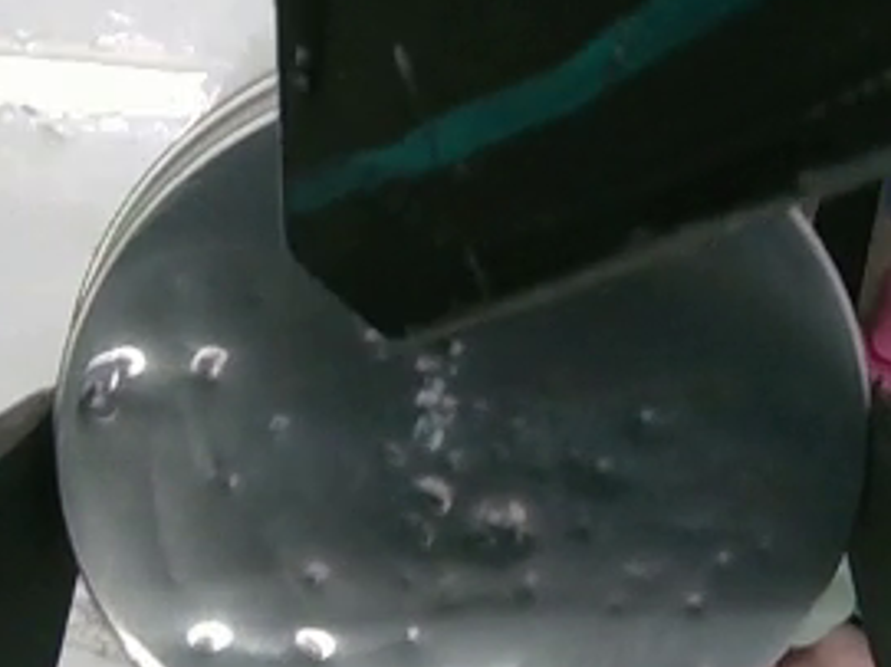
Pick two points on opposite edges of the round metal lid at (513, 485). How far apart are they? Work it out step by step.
True size ~ 8.3 cm
Opposite edges: (65, 375), (837, 566)
Apparent size = sqrt((837 - 65)**2 + (566 - 375)**2) = 795 px
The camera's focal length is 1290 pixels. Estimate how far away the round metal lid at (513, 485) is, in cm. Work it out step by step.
Depth = focal length * true size / apparent size = 1290 * 8.3 / 795 = 13.5 cm
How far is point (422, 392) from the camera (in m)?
0.129
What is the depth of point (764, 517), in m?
0.136
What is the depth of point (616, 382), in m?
0.131
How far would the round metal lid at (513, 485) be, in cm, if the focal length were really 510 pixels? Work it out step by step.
Depth = focal length * true size / apparent size = 510 * 8.3 / 795 = 5.3 cm
